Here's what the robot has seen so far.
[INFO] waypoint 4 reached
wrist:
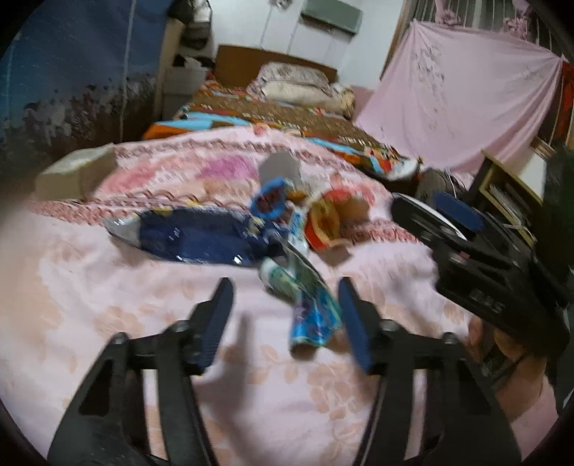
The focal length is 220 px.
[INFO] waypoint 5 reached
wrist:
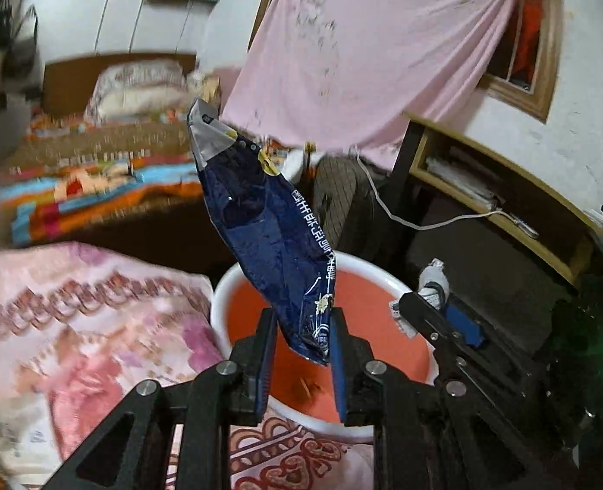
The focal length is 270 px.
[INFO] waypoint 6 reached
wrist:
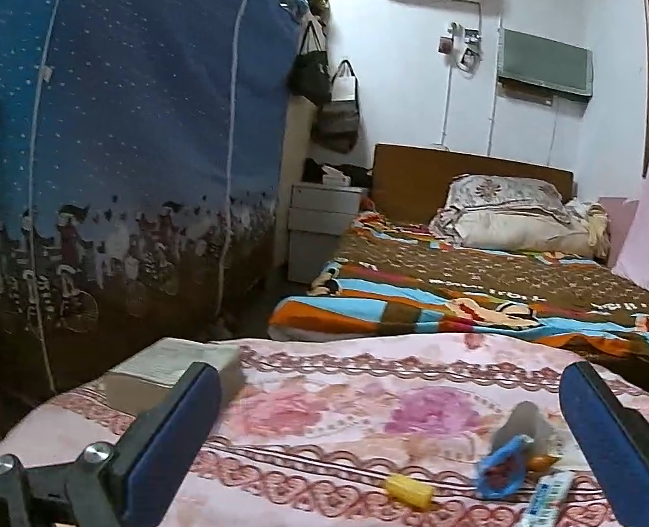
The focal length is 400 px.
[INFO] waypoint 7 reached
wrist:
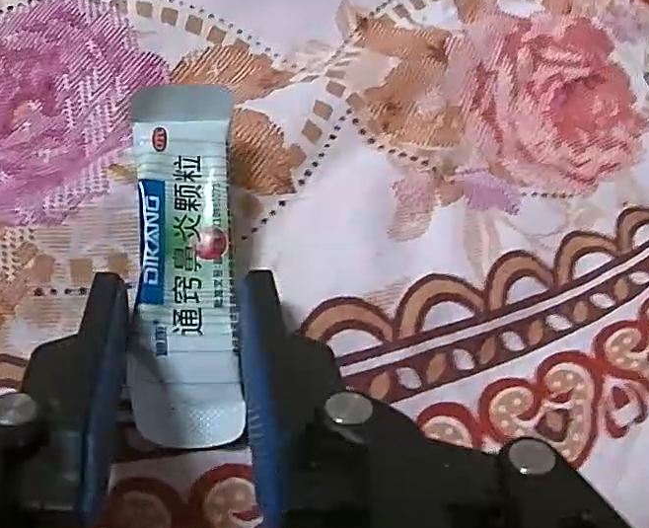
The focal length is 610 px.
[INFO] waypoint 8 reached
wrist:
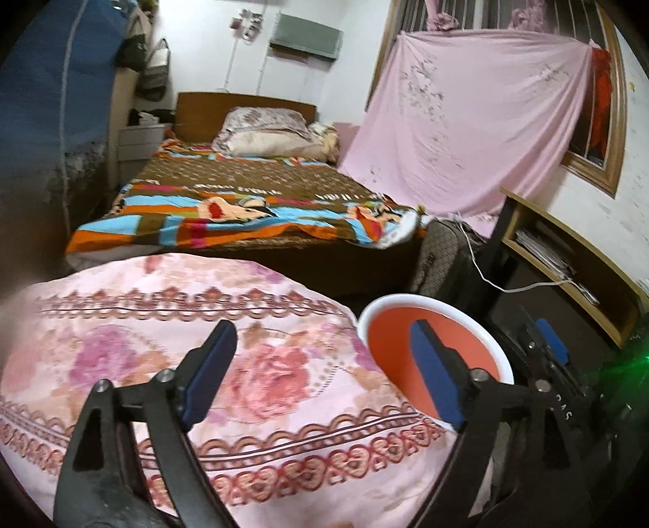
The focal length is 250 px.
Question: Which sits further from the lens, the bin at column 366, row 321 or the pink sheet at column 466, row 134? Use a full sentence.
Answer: Given the pink sheet at column 466, row 134 and the bin at column 366, row 321, the farther one from the lens is the pink sheet.

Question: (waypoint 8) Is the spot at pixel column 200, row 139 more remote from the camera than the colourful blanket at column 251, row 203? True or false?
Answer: True

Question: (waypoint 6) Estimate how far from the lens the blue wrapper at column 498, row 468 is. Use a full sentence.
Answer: Relative to the camera, the blue wrapper at column 498, row 468 sits at a depth of 0.203 meters.

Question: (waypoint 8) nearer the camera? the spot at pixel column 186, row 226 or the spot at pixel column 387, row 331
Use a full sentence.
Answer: Of the two, the spot at pixel column 186, row 226 and the spot at pixel column 387, row 331, the one nearest the camera is the spot at pixel column 387, row 331.

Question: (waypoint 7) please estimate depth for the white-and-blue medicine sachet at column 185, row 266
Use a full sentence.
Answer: The distance between the lens and the white-and-blue medicine sachet at column 185, row 266 is 0.123 meters.

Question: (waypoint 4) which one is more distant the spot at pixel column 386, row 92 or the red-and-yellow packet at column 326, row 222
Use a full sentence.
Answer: From the camera's viewpoint, the farther of the spot at pixel column 386, row 92 and the red-and-yellow packet at column 326, row 222 is the spot at pixel column 386, row 92.

